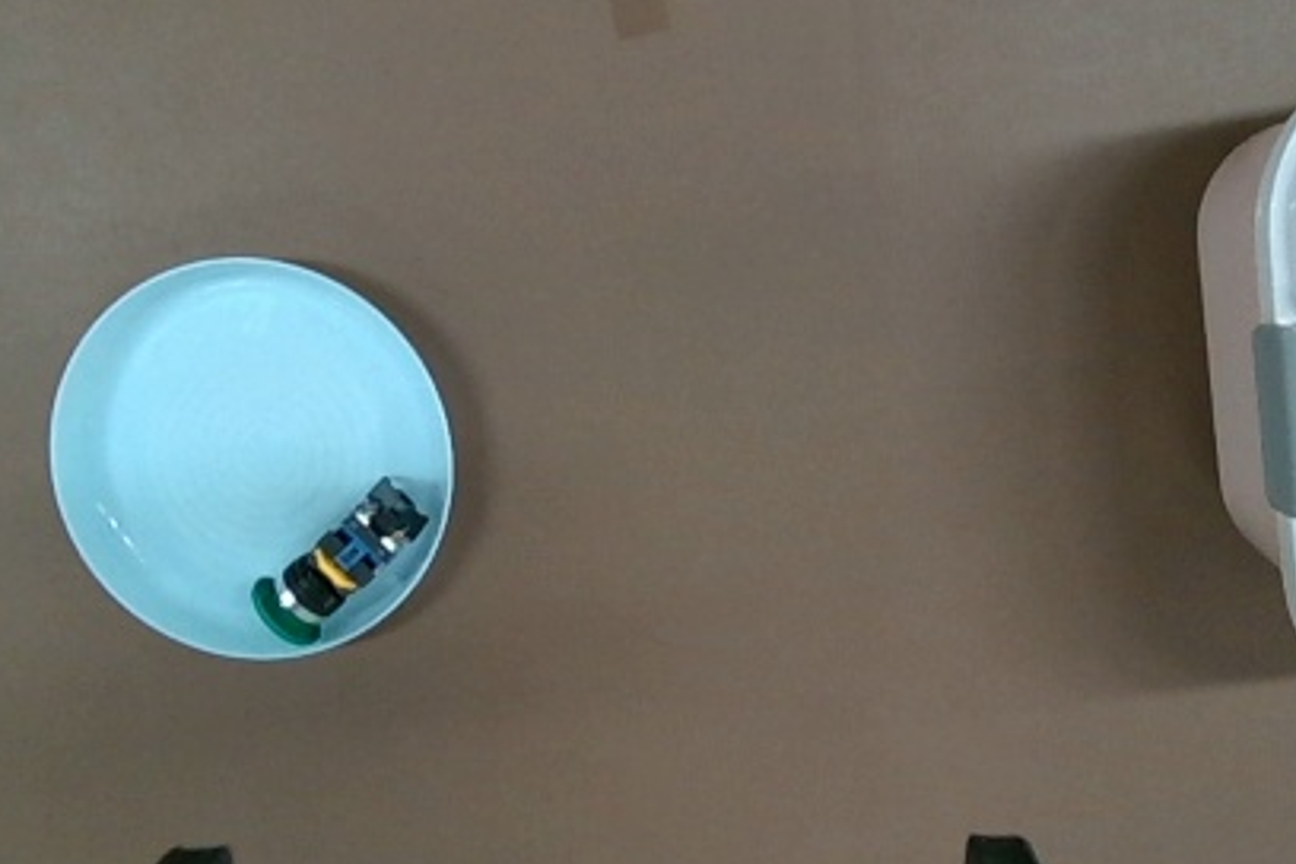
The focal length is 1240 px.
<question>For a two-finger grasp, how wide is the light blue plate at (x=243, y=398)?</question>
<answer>18.4 cm</answer>
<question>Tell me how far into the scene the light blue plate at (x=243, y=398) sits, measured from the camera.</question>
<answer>56.7 cm</answer>
